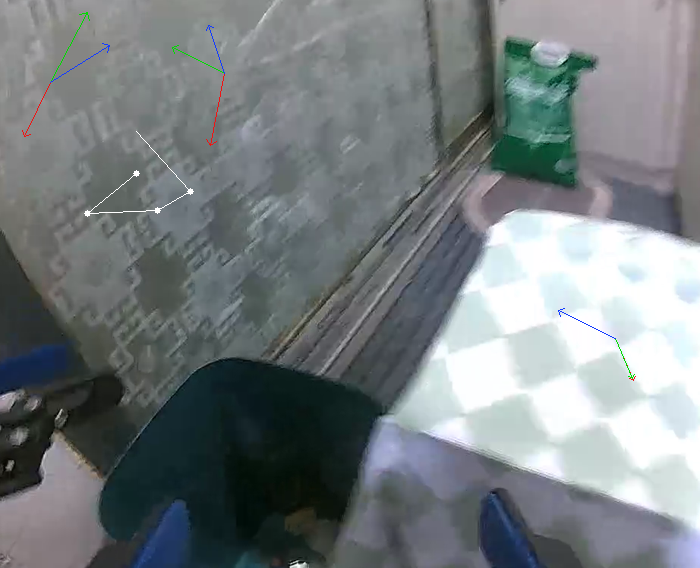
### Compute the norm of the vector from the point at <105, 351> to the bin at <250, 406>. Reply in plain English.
163 millimetres

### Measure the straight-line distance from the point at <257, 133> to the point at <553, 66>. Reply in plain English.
Just about 1026 millimetres.

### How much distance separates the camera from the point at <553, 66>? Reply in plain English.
Depth: 1140 millimetres.

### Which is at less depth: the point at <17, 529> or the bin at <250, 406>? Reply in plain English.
The nearer one is the point at <17, 529>.

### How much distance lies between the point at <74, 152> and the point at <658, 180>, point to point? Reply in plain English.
~1465 millimetres

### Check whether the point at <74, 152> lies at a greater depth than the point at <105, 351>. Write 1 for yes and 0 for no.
0

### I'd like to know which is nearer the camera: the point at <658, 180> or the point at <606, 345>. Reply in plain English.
It's the point at <606, 345>.

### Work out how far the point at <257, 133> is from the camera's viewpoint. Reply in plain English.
It's 523 millimetres away.

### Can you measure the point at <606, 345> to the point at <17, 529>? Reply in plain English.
Just about 436 millimetres.

